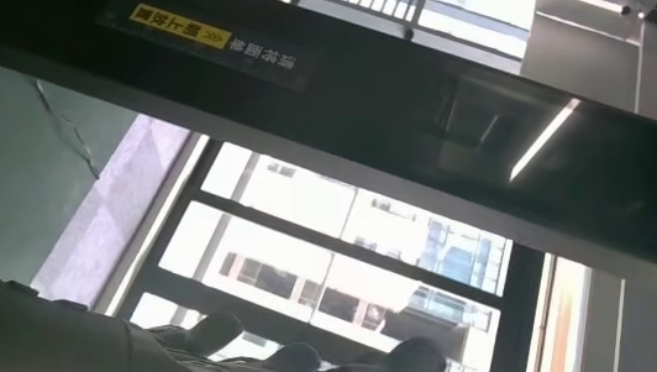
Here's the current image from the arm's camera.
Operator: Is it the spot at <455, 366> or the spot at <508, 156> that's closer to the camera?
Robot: spot at <508, 156>
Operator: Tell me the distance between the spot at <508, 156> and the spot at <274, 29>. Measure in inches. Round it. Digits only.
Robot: 9
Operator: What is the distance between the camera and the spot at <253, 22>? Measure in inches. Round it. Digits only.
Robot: 20
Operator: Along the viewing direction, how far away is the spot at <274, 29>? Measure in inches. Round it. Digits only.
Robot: 20
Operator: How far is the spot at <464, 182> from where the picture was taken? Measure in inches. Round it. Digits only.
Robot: 17
